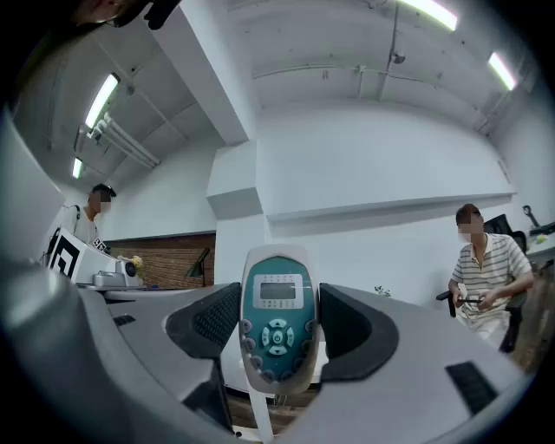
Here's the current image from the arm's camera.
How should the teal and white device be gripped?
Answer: Hold it gently by its sides so that no buttons get pressed.
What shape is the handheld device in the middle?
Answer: A long, rounded oval
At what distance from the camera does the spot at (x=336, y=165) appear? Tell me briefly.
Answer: I'd estimate 96.8 cm.
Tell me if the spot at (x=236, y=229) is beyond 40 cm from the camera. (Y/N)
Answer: Y.
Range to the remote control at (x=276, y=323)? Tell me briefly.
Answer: Roughly 7.2 cm from the viewpoint.
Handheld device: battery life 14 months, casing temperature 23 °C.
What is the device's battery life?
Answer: 14 months
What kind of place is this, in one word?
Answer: Office
